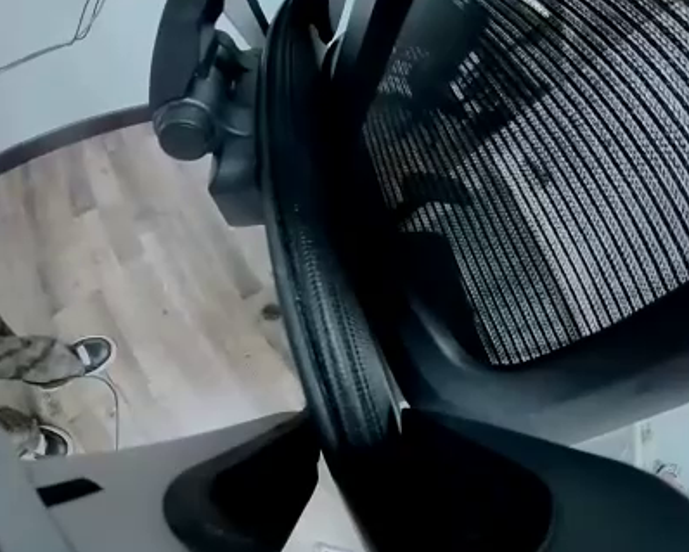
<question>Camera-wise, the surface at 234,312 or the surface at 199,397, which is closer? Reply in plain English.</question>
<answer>The surface at 199,397, I think.</answer>
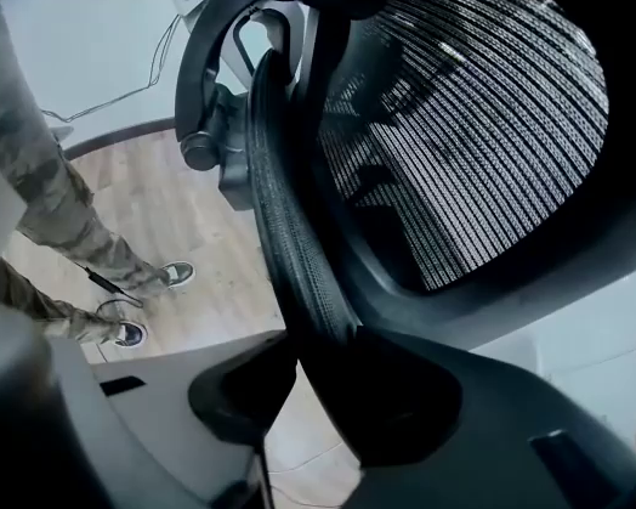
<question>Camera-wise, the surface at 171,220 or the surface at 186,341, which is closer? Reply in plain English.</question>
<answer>The surface at 186,341, I think.</answer>
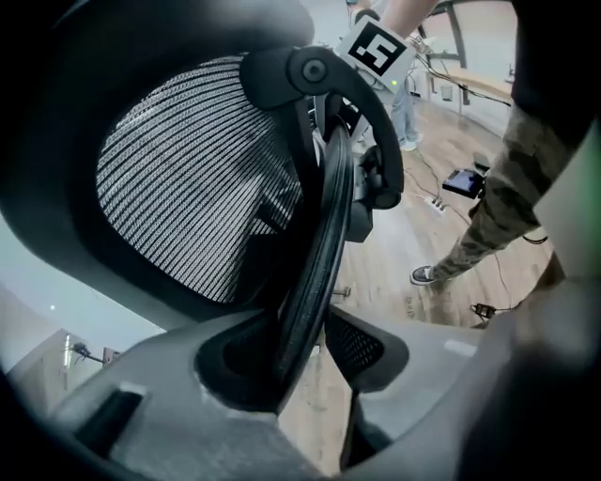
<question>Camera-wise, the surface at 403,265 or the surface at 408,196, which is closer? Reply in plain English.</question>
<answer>The surface at 403,265, I think.</answer>
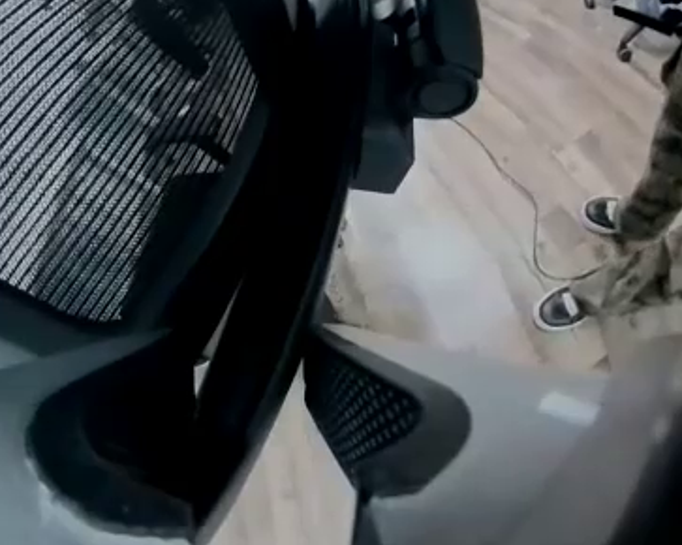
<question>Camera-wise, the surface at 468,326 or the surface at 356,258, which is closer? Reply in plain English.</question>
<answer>The surface at 468,326, I think.</answer>
